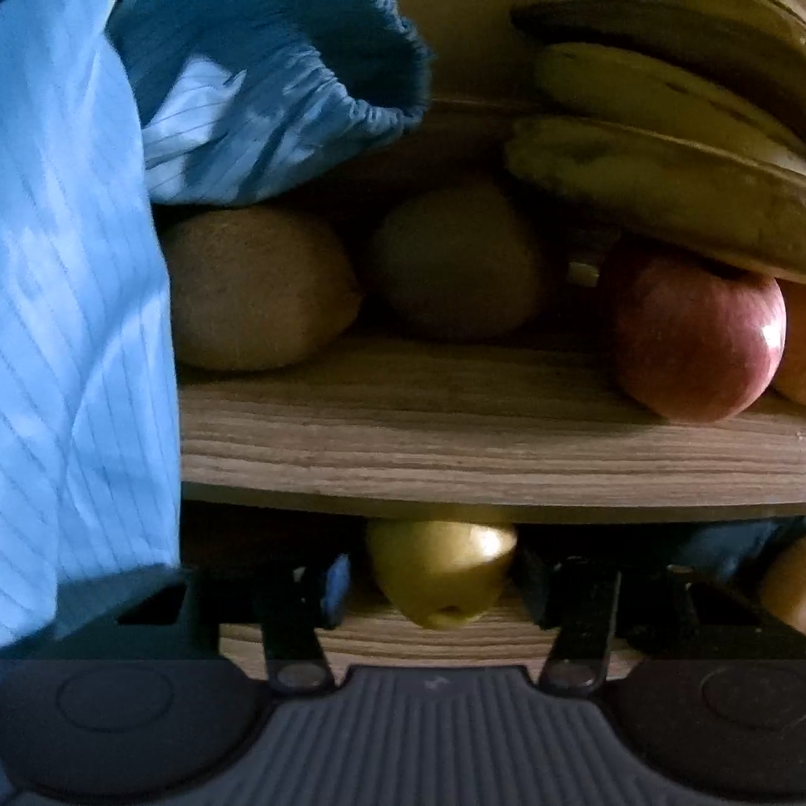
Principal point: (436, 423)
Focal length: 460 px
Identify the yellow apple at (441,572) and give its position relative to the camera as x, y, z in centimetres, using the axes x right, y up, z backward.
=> (0.1, -3.8, -11.6)
